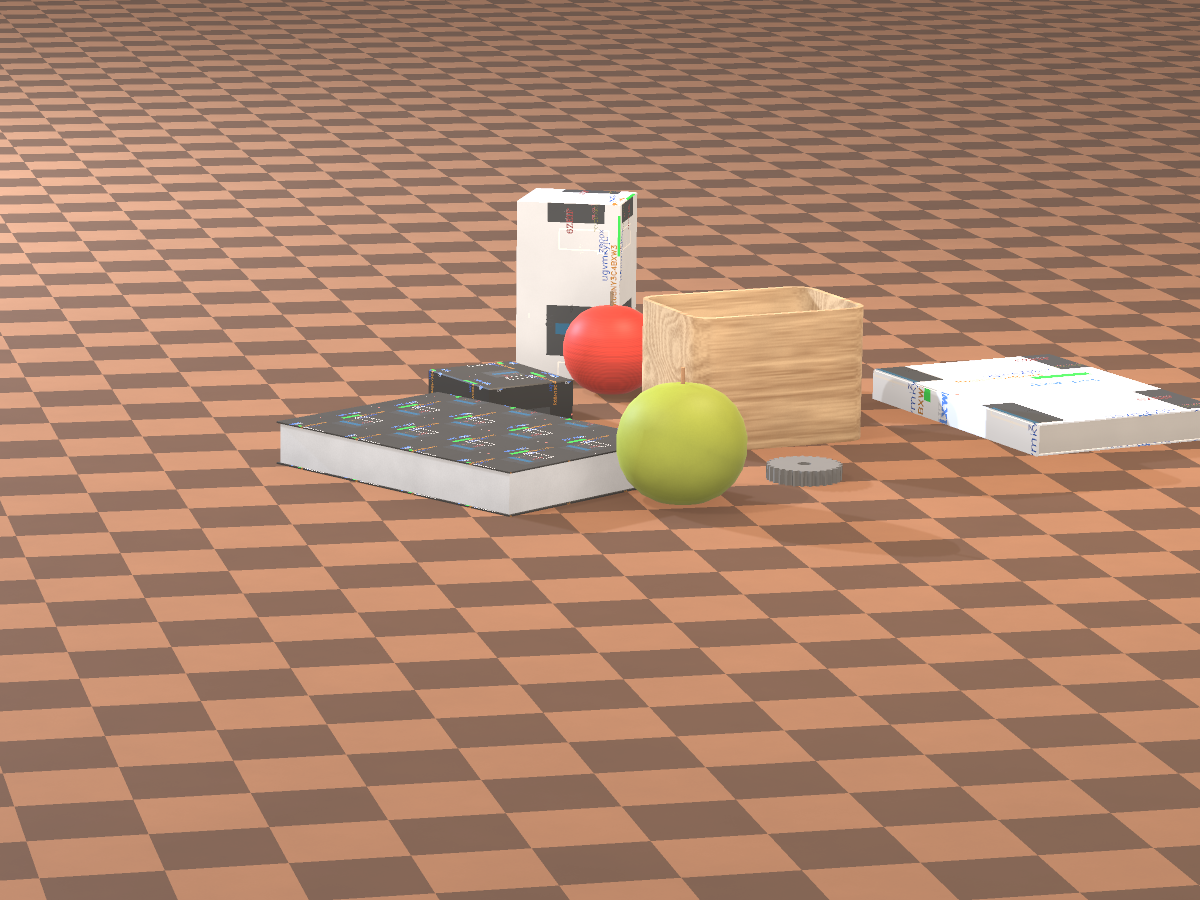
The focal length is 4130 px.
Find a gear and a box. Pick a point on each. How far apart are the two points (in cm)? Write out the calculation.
Gear: at (804, 471), depth ≈ 258.6 cm
Box: at (570, 265), depth ≈ 290.6 cm
Offset in the image plane ≈ 20.6 cm
Depth offset = 290.6 − 258.6 = 32.0 cm
Straight-line distance = √(offset in the image plane² + depth offset²) = √(20.6² + 32.0²) = 38.1 cm
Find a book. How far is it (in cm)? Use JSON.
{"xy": [1041, 404], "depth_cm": 274.7}
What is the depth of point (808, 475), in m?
2.586
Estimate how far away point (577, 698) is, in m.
2.091
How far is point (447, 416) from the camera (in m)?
2.651
